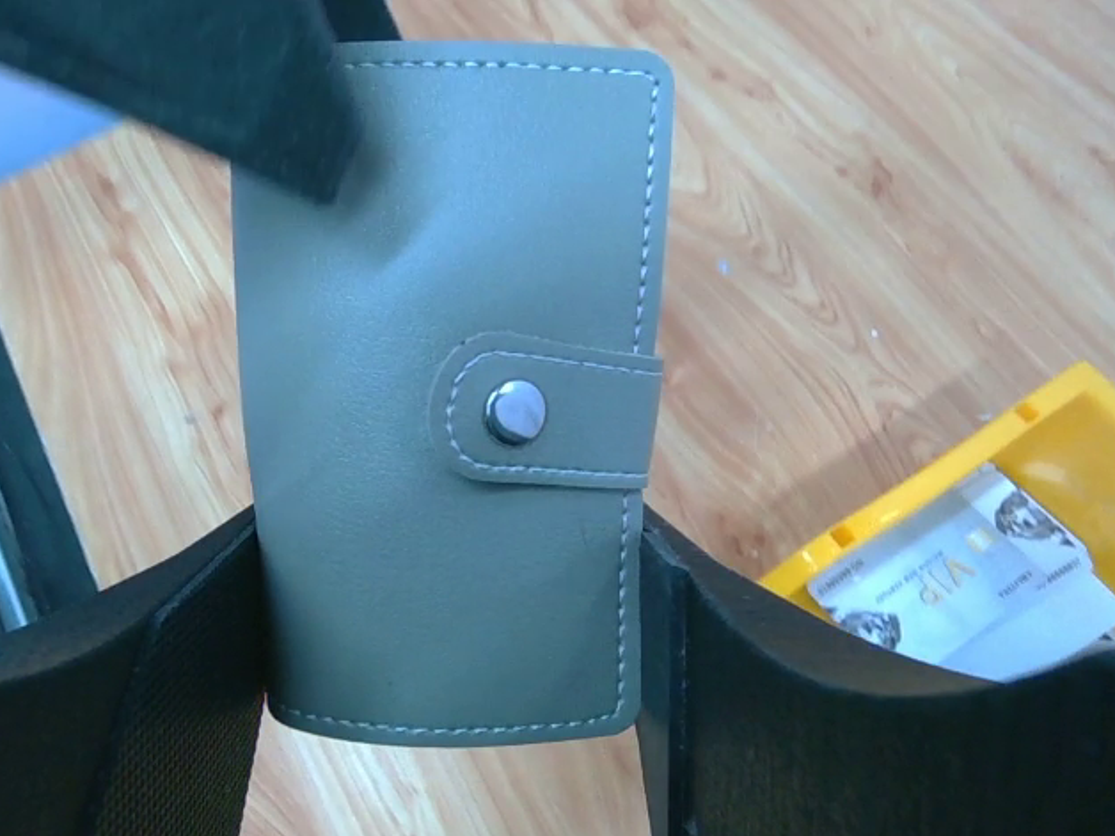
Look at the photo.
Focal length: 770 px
Which sits further from the lens, the yellow bin at x=1080, y=449 or the card holder at x=446, y=299?
The yellow bin
The yellow bin at x=1080, y=449 from the card holder at x=446, y=299, distance? Round it.
Approx. 12 inches
How long is the card holder at x=446, y=299 physically? Round it.
Approx. 4 inches
is the card holder at x=446, y=299 thinner than 4 inches across
(Y/N)
Y
